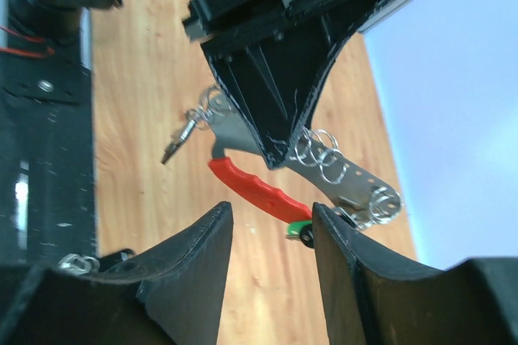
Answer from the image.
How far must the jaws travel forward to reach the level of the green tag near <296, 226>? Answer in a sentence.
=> The along-axis distance from the fingertips to the green tag near <296, 226> works out to 0.042m.
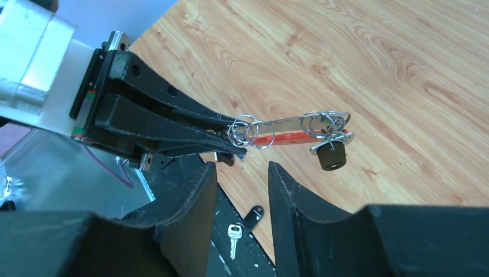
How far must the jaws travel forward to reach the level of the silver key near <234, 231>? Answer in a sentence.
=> The along-axis distance from the fingertips to the silver key near <234, 231> works out to 0.062m.
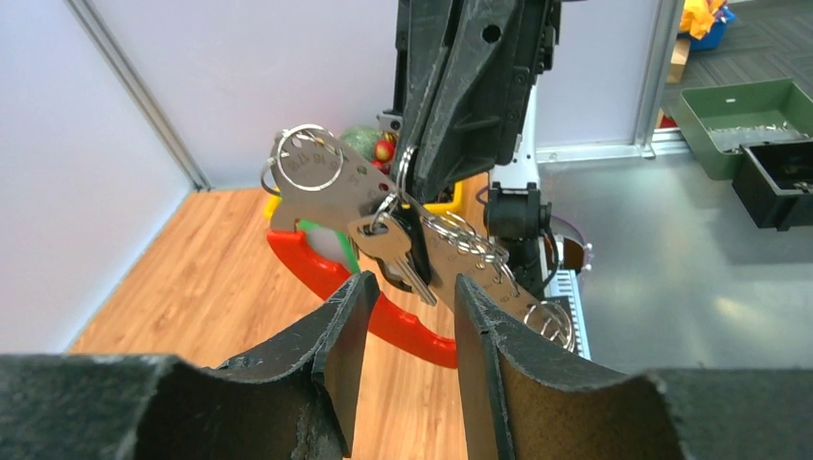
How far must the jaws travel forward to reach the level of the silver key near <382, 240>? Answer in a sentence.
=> The along-axis distance from the fingertips to the silver key near <382, 240> works out to 0.017m.
